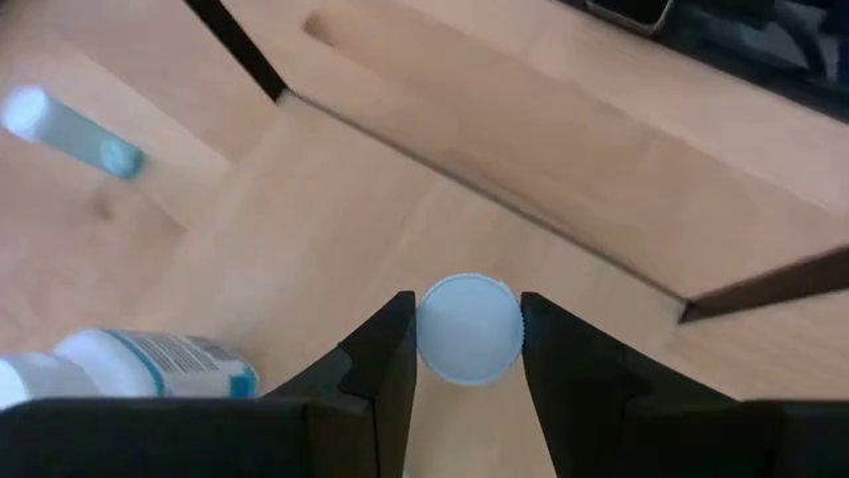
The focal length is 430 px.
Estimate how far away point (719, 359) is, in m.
0.18
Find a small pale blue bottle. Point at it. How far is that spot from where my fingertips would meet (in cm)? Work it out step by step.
Where the fingertips would meet: pixel (467, 318), depth ≈ 11.0 cm
Small pale blue bottle: pixel (467, 329), depth ≈ 10.0 cm
Forward = object depth - fingertip depth = 10.0 - 11.0 = -1.0 cm
Right of the fingertips ≈ -0.1 cm
Down from the fingertips ≈ 0.1 cm
Total distance = √(forward² + right² + down²) = √((-1.0)² + (-0.1)² + 0.1²) = 1.0 cm
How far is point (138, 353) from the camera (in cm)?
12.7
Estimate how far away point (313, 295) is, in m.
0.18
